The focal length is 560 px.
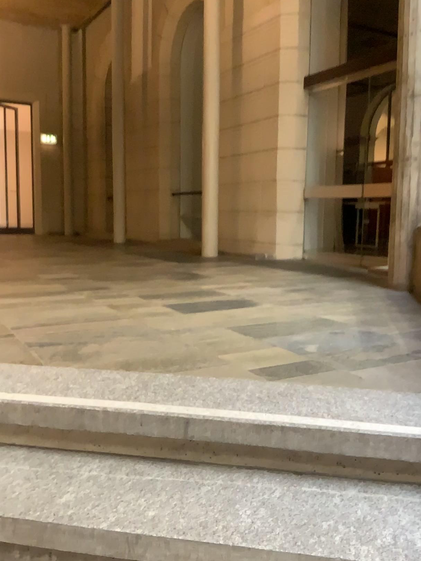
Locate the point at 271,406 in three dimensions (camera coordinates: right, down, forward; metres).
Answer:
(0.17, 0.36, 1.61)

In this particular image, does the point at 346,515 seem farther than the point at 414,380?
No

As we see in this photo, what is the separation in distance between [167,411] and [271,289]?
7.89 feet

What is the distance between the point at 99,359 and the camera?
82.4 inches

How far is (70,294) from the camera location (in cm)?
356

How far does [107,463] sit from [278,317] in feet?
4.99

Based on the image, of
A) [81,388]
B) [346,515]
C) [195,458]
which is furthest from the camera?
[81,388]

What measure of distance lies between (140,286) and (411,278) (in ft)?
6.10

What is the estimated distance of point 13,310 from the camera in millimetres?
2990

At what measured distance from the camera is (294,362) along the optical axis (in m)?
2.08

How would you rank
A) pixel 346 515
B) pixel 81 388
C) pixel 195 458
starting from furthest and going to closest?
1. pixel 81 388
2. pixel 195 458
3. pixel 346 515

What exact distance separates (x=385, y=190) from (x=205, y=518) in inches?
140

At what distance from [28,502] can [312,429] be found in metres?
0.73

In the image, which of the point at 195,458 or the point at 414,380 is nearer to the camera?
the point at 195,458

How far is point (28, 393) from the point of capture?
1.70 m

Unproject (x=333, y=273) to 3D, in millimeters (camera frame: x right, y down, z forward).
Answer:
(1061, -59, 4793)

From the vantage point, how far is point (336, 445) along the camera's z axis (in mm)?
1477

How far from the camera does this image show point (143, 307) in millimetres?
3177

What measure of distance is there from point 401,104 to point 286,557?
3.43m

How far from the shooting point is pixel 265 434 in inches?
59.3

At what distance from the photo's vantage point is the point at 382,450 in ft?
4.76

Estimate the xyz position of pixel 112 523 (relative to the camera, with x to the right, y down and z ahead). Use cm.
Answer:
(-22, 55, 129)

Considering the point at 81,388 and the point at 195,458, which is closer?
the point at 195,458
